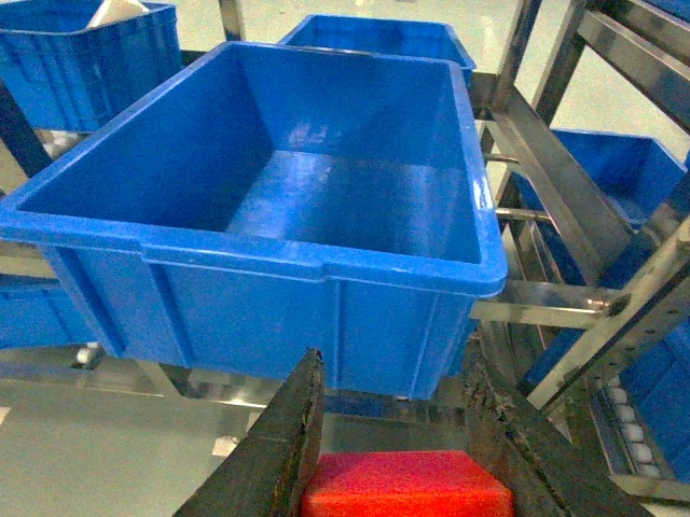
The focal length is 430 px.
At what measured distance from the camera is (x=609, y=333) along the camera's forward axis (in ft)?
1.773

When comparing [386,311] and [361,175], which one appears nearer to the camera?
[386,311]

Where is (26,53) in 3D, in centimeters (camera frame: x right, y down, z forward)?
(-51.5, -34.1, 67.7)

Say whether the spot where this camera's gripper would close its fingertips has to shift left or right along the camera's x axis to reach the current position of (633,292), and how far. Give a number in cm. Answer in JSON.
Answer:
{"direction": "right", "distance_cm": 30.7}

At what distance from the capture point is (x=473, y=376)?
95 mm

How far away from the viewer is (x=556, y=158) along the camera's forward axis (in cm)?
75.6

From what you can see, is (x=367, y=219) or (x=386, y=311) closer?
(x=386, y=311)

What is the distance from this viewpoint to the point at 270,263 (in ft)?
0.878

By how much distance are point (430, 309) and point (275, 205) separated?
1.270ft

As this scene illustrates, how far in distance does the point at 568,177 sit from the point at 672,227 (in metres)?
0.301

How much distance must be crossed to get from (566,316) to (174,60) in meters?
0.990

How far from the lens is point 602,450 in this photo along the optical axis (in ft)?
2.426

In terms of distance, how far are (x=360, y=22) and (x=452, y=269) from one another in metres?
0.885

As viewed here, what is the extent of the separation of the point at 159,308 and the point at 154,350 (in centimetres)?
6.8

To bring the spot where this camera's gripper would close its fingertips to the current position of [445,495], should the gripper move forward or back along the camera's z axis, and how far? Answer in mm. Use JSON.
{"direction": "back", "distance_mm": 30}

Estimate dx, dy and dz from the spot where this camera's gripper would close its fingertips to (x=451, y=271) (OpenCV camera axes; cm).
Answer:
(5.2, -2.0, 16.7)

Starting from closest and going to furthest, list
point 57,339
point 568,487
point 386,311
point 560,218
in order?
point 568,487 < point 386,311 < point 560,218 < point 57,339

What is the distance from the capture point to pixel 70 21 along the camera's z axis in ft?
3.169

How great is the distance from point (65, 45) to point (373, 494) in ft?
2.788

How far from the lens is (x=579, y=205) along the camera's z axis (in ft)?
2.159

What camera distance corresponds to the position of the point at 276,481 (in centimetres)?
6.6

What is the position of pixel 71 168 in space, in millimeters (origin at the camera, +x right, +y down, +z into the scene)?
(-228, -81, 347)

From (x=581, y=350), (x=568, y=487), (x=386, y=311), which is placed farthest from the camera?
(x=581, y=350)

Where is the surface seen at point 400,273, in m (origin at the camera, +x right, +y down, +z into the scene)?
(0.030, 0.003, 0.266)

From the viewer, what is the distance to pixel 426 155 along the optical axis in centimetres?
70.3

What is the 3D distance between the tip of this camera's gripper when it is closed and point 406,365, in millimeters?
255

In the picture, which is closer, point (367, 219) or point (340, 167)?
point (367, 219)
